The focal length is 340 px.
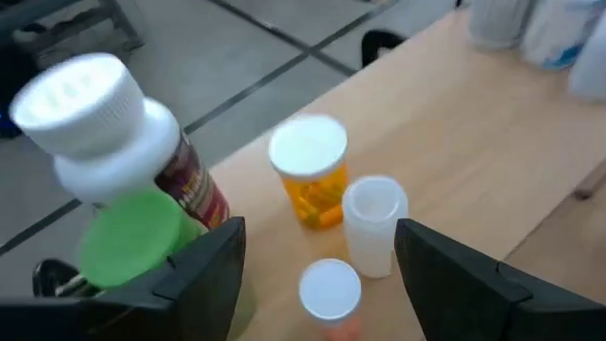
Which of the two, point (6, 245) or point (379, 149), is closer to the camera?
point (379, 149)

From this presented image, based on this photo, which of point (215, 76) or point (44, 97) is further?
point (215, 76)

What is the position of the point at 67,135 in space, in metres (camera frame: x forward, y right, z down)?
(0.133, -0.095, -0.014)

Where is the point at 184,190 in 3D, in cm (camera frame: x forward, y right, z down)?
(17.6, -6.3, 1.1)

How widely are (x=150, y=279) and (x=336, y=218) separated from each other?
0.538ft

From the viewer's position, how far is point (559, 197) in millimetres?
214

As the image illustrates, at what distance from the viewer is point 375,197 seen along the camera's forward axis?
16.3 cm

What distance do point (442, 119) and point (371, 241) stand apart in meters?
0.151

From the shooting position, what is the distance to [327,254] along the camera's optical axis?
0.216 meters

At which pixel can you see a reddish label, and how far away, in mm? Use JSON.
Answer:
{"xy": [200, 186], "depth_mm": 189}

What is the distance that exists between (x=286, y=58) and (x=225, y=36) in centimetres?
59.4

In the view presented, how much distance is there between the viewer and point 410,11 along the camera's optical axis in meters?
2.105

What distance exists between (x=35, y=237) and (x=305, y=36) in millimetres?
1770

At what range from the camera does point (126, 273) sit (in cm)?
11.8

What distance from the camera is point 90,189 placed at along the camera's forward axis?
15.0 centimetres

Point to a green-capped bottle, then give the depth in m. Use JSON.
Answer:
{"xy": [130, 241], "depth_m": 0.127}

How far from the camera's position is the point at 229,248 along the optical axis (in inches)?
3.32

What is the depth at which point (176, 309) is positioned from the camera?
0.056m

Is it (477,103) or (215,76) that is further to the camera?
(215,76)

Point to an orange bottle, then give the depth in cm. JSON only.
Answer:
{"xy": [310, 174], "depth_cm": 17.3}
